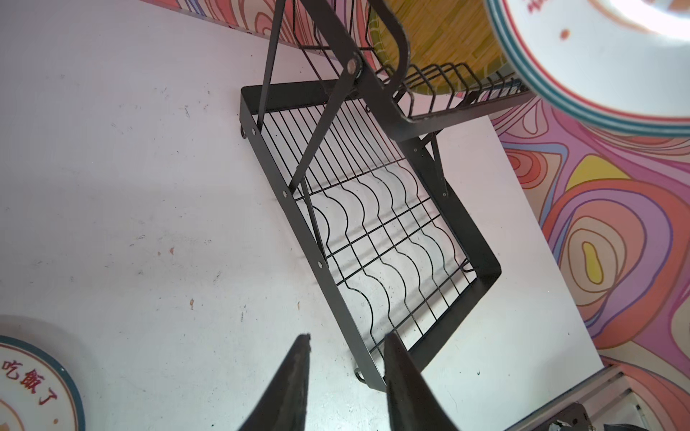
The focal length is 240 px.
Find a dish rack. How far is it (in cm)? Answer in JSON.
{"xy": [406, 267], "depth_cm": 40.3}
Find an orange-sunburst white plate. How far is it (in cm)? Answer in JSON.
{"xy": [600, 54], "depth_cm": 9.4}
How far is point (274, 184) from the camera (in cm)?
34.2
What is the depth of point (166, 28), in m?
0.40
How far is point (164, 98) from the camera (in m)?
0.35
